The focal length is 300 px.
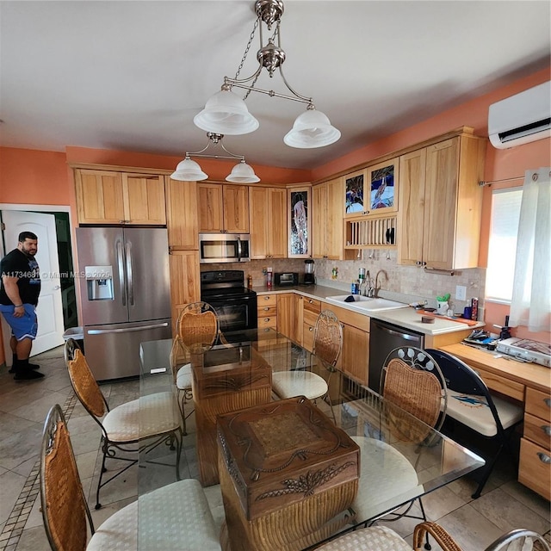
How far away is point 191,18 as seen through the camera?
156cm

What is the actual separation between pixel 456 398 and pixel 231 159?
3714 millimetres

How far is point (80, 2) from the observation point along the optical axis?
57.3 inches

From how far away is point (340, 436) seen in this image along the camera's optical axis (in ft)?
3.75

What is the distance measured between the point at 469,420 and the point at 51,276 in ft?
17.0

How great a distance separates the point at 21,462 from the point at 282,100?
3.37 meters

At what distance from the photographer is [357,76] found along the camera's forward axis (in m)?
2.11

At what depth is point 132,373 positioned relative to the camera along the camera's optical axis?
3500 millimetres

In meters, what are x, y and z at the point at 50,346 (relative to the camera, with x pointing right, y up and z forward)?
(-3.30, -1.04, 4.45)

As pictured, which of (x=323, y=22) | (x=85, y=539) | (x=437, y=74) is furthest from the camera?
(x=437, y=74)

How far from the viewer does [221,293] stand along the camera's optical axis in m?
4.02

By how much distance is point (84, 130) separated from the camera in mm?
3080

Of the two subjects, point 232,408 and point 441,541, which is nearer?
point 441,541

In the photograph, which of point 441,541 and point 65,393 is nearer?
point 441,541

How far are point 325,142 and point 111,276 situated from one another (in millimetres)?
2768

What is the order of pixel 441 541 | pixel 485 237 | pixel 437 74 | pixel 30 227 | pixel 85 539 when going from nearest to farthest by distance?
pixel 441 541, pixel 85 539, pixel 437 74, pixel 485 237, pixel 30 227

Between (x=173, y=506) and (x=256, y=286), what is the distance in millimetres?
3503

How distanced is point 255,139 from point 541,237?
2.72 meters

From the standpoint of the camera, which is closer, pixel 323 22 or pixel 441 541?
pixel 441 541

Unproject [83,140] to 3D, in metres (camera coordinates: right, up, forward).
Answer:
(-2.15, 1.51, 3.40)

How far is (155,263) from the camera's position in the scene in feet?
11.4

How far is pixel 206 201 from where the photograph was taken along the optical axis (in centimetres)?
400

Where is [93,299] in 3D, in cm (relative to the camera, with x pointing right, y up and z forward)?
(-199, -26, 331)
